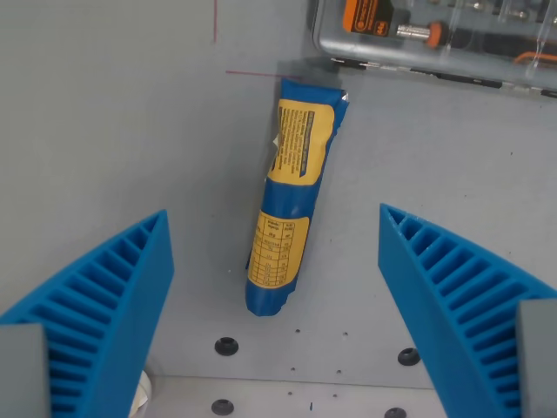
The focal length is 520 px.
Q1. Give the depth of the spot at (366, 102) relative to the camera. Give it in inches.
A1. Its depth is about 12.7 inches.

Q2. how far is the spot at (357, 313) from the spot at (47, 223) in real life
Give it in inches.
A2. Roughly 8.8 inches in a straight line.

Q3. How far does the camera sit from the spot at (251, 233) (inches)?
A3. Looks like 14.1 inches.

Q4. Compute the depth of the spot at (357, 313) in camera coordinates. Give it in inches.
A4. The camera is 15.3 inches from the spot at (357, 313).

